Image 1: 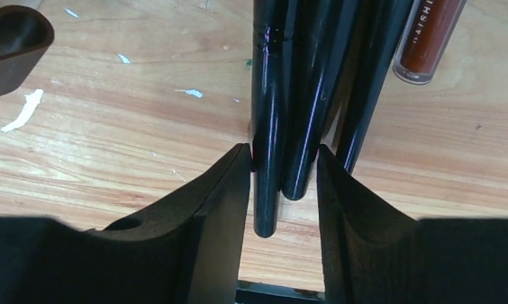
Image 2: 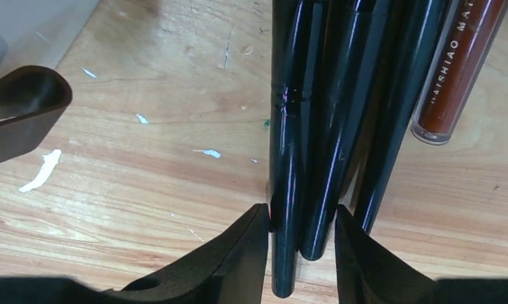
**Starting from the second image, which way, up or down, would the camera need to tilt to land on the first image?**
down

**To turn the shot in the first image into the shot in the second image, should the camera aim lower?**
no

